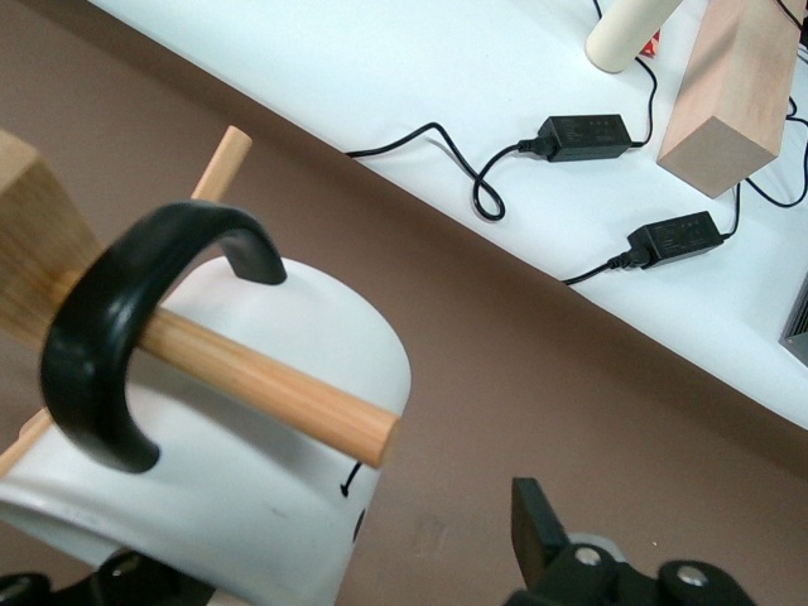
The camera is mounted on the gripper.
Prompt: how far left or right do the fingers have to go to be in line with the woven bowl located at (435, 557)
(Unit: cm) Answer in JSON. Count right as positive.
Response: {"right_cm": null}

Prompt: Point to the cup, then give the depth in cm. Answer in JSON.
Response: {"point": [253, 428], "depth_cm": 11.2}

